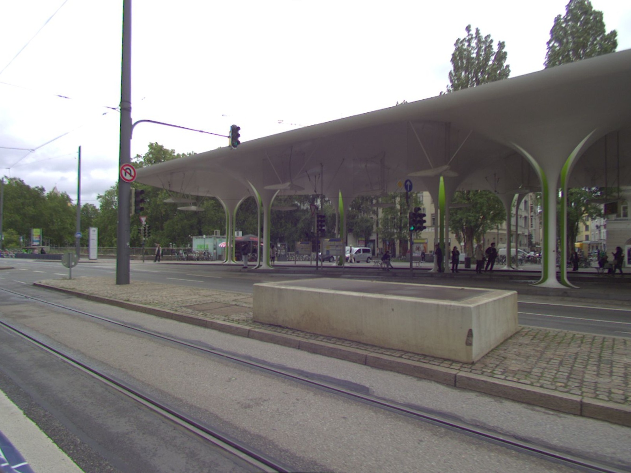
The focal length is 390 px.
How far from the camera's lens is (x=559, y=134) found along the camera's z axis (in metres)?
14.6

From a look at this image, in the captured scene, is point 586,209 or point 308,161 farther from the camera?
point 586,209

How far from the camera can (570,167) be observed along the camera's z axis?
50.7 ft

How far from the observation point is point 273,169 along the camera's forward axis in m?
21.3

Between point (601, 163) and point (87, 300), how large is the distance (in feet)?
107

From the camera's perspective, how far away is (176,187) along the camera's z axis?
32.3m

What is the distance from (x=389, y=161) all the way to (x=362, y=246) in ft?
120

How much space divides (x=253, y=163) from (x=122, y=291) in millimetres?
12956

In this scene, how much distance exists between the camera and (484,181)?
30503mm

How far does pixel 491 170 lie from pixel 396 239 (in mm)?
28173

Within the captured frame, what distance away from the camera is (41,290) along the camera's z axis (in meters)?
12.3

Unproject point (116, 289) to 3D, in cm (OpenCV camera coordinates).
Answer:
(-611, 156, 1181)

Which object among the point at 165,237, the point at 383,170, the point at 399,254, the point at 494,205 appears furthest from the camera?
the point at 165,237

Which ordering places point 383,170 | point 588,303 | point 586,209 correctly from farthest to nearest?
point 586,209 → point 383,170 → point 588,303

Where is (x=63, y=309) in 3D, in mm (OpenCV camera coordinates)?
(-5760, 1622, 8756)

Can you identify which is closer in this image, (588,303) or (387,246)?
(588,303)

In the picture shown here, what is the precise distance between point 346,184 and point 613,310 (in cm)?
2259

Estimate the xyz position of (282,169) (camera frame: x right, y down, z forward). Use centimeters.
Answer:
(-202, -399, 2399)

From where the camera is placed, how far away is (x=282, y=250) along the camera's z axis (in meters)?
47.1

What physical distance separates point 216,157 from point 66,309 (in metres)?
13.6

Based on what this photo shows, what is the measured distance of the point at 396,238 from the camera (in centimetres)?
5601

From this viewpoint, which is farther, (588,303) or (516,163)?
(516,163)

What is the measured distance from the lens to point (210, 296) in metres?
9.76
